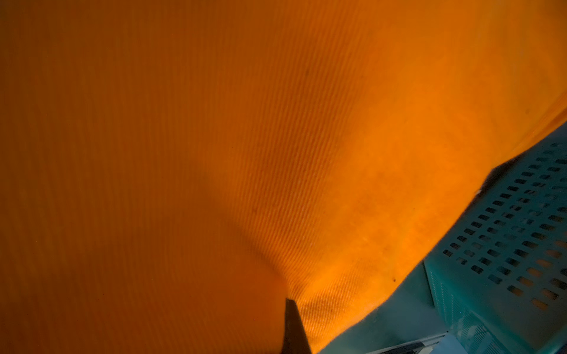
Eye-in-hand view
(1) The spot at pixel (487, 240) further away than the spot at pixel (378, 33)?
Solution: yes
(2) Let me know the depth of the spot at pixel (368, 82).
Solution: around 2.6 inches
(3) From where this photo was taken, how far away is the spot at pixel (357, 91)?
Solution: around 2.6 inches
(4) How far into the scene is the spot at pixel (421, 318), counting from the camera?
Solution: around 15.3 inches
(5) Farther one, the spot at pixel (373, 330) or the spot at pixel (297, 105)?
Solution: the spot at pixel (373, 330)
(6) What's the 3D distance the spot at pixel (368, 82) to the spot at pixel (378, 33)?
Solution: around 0.5 inches
